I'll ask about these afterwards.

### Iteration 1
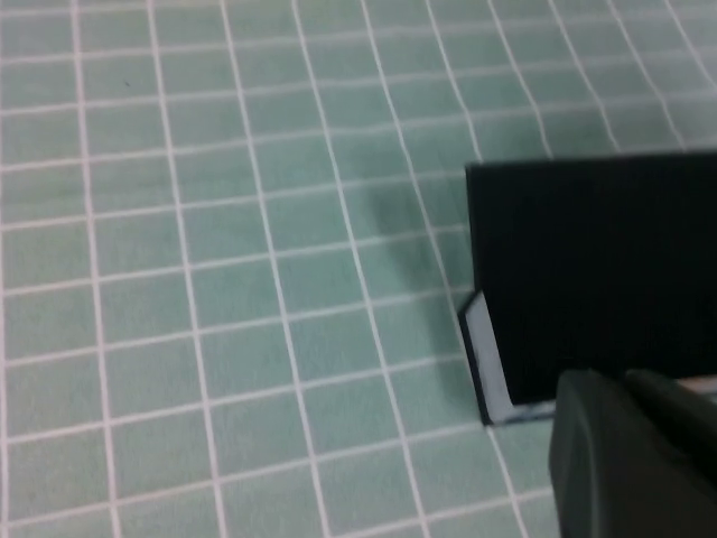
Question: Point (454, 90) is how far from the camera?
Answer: 46.3 cm


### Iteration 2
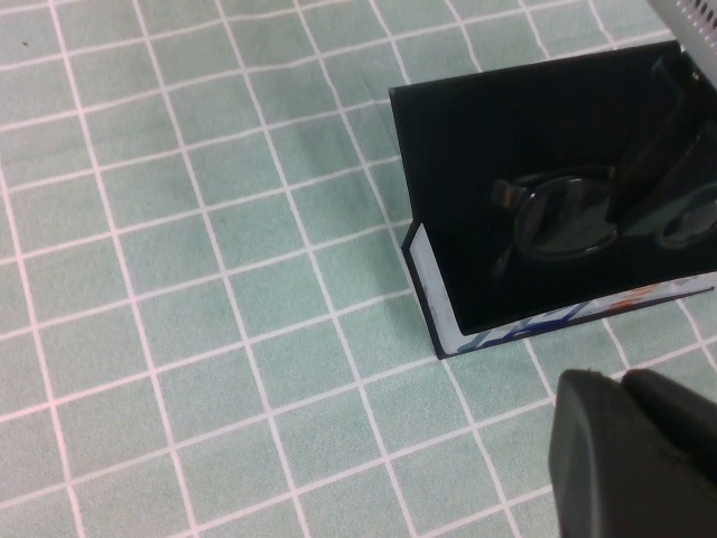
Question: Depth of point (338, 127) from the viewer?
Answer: 40.8 cm

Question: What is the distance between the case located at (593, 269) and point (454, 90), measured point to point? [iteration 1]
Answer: 17.1 cm

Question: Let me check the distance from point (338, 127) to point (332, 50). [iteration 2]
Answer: 5.6 cm

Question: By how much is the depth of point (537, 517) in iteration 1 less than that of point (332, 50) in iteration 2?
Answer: 8.1 cm

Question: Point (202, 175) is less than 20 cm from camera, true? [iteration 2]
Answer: no

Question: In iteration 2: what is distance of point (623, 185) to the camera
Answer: 30.1 cm

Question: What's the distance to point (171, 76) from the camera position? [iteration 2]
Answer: 40.9 cm

